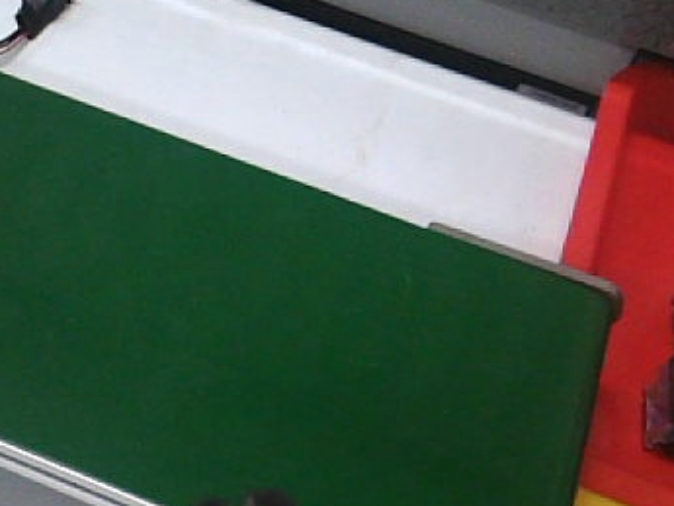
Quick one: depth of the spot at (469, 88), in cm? Its depth is about 53.8 cm.
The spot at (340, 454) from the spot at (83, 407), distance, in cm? Roughly 8.9 cm.
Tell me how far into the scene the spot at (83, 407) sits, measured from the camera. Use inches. Around 12.5 in.
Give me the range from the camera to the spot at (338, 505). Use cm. I'd estimate 31.4 cm.
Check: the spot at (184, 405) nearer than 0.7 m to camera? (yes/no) yes
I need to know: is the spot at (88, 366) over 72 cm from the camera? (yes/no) no
